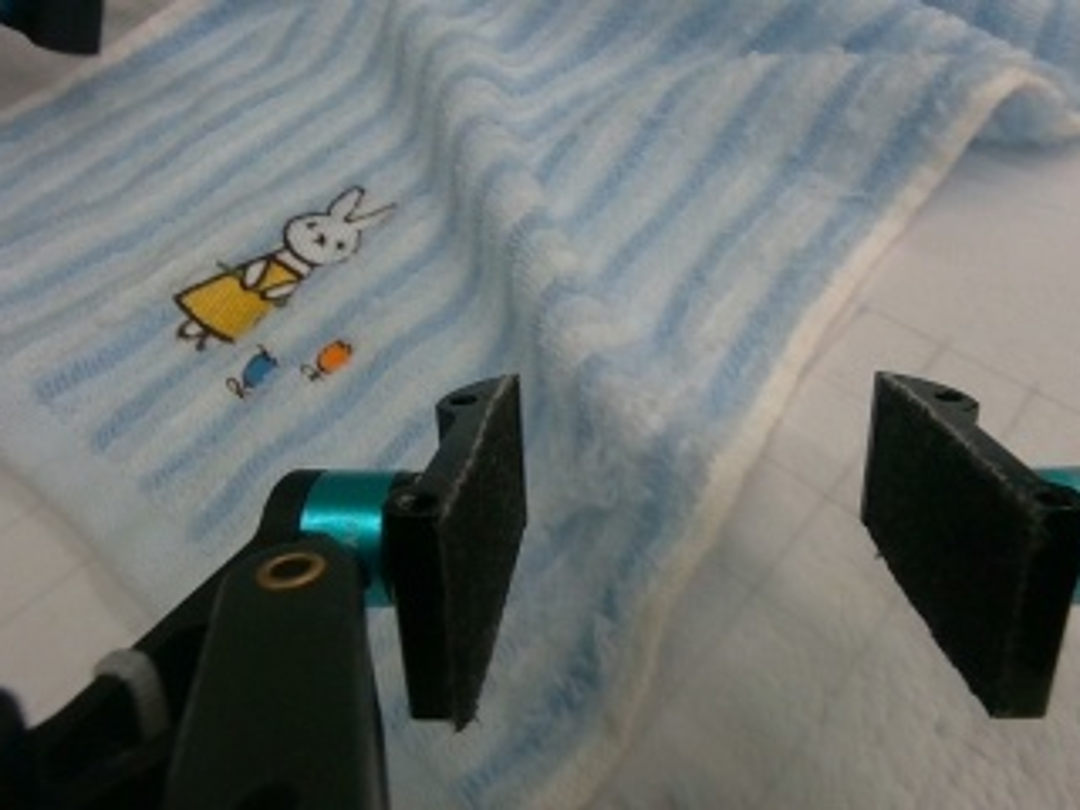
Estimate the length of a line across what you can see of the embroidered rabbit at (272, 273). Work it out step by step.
True span ≈ 5.4 cm
Edge pixels: (177, 336), (363, 214)
Span in the image = √((363 − 177)² + (336 − 214)²) = 222 px
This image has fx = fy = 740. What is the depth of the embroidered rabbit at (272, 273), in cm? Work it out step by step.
Distance = focal length × true span / span in the image = 740 × 5.4 / 222 = 18.0 cm
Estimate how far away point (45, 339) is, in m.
0.170
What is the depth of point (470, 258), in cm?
17.8
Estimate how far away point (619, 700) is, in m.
0.116
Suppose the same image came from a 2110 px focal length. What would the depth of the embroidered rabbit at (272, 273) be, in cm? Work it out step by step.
Distance = focal length × true span / span in the image = 2110 × 5.4 / 222 = 51.3 cm
